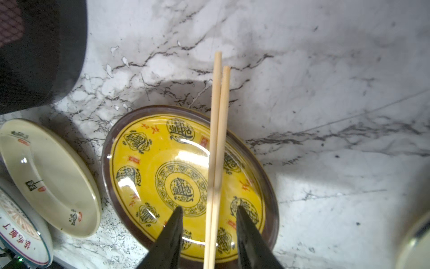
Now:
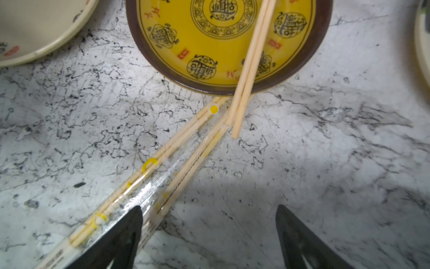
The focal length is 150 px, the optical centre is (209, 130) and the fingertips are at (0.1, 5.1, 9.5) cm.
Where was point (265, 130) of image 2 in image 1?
out of view
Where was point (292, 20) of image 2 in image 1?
[246, 208]
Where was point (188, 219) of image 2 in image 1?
out of view
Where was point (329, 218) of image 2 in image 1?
out of view
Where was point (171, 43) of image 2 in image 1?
[155, 218]
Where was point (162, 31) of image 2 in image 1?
[145, 209]
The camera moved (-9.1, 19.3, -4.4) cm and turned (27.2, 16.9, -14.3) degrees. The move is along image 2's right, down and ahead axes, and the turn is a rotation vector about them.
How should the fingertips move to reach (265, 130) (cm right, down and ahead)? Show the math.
Match in image 1: out of view, so can't triangulate
Depth ≈ 11.8 cm
Right of the camera = (x − centre x) × depth / focal length = (265 − 209) × 11.8 / 150 = 4.4 cm
Down from the camera = (y − centre y) × depth / focal length = (130 − 130) × 11.8 / 150 = 0.0 cm
Offset = (right, down, depth) − fingertips = (4.4, 0.0, 11.8) − (0.1, 5.1, 9.5) = (4.3, -5.1, 2.3) cm
Between the fingers? no
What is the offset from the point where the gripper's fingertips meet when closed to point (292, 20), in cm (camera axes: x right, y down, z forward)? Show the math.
Match in image 1: (246, 208)
Lens distortion: small
With the camera's turn undone = (246, 208) rotated by (-27.2, -16.9, 14.3) degrees = (165, 344)
Parallax in y = 344 − 20 = 324 px
Pixels from centre = 344 − 130 = 214 px
Depth = (focal length × move down − pixels from centre × move ahead) / parallax = (150 × 19.3 − 214 × (-4.4)) / 324 = (2895 − (-941.6)) / 324 = 3836.6 / 324 = 11.8 cm
Right of the camera ≈ 6.5 cm
Down from the camera ≈ -8.0 cm
Offset = (right, down, depth) − fingertips = (6.5, -8.0, 11.8) − (0.1, 5.1, 9.5) = (6.4, -13.1, 2.3) cm
Between the fingers? no
